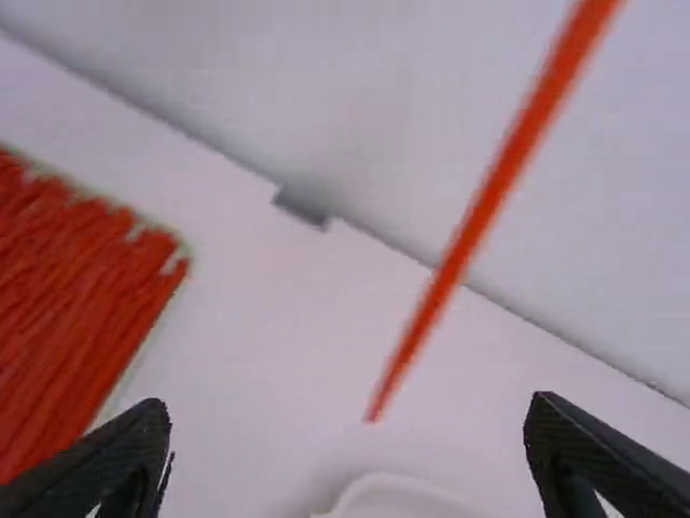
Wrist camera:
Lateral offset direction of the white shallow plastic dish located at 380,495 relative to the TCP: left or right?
Right
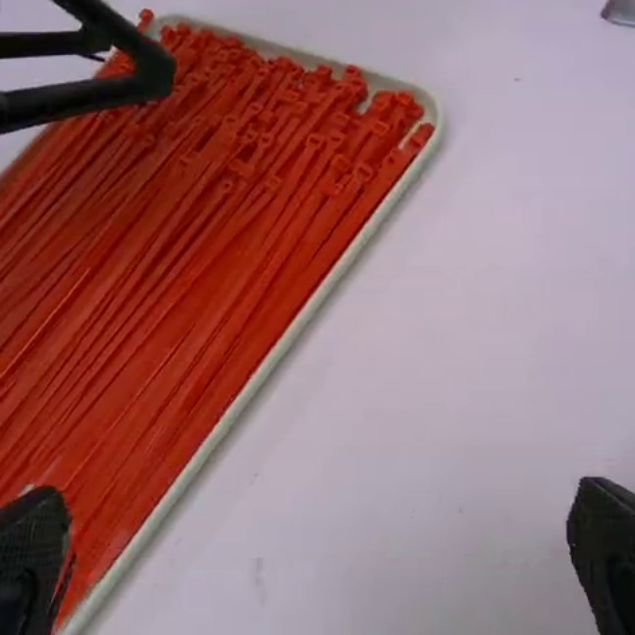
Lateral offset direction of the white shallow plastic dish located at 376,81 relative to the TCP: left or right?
Right
